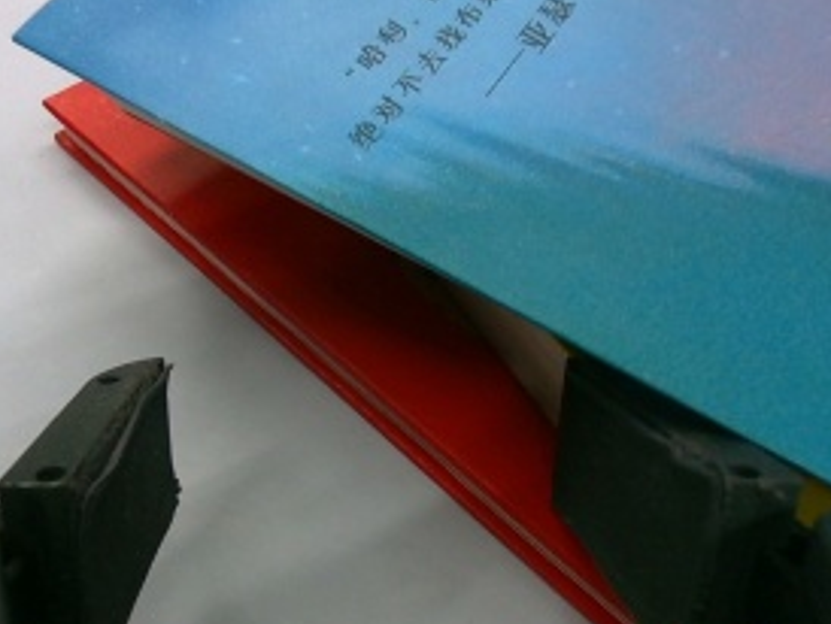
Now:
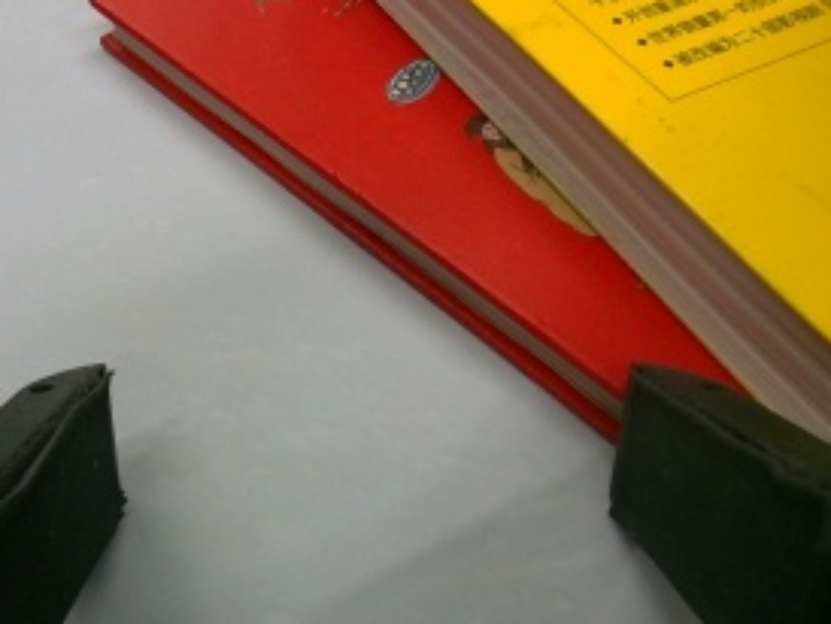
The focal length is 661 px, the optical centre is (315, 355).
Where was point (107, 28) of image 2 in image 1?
[60, 128]
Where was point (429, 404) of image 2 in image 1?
[327, 494]
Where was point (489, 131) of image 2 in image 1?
hidden
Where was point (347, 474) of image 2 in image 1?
[245, 561]
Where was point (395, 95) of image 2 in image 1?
hidden
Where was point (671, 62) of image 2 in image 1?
hidden
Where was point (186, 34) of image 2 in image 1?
[129, 138]
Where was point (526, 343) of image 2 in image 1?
[417, 440]
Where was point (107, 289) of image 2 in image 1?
[40, 377]
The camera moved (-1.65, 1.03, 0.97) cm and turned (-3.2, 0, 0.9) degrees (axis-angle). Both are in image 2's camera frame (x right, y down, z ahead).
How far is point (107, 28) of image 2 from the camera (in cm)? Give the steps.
In image 1: (60, 128)
Lens distortion: small
Corrected for the turn = (60, 128) rotated by (3.2, 0, -0.9) degrees = (51, 90)
Shift in y = 90 − 28 = 62 px
Pixels from centre = 90 − 355 = -265 px
Depth = (focal length × move down − pixels from centre × move ahead) / shift = (661 × 1.03 − (-265) × 0.97) / 62 = (680.83 − (-257.05)) / 62 = 937.88 / 62 = 15.1 cm
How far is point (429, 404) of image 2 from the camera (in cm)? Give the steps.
In image 1: (327, 494)
Lens distortion: small
Corrected for the turn = (327, 494) rotated by (3.2, 0, -0.9) degrees = (329, 456)
Shift in x = 329 − 429 = -100 px
Pixels from centre = 329 − 315 = 14 px
Depth = (focal length × move right − pixels from centre × move ahead) / shift = (661 × (-1.65) − 14 × 0.97) / (-100) = (-1090.65 − 13.58) / (-100) = -1104.23 / (-100) = 11.0 cm
